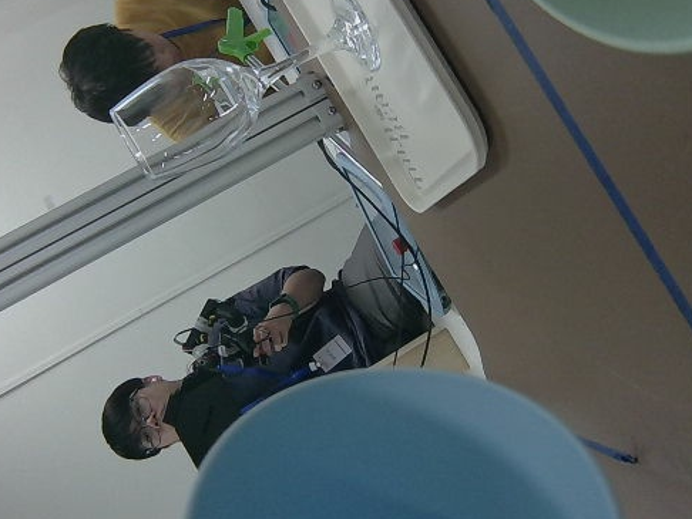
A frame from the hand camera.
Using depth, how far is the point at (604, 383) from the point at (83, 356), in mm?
2362 millimetres
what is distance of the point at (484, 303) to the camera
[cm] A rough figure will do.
61 centimetres
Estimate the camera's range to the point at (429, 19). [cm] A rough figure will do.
40 centimetres
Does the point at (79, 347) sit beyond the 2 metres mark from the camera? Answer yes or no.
yes
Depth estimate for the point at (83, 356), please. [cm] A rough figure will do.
250 centimetres
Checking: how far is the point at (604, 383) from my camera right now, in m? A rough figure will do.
0.46 metres
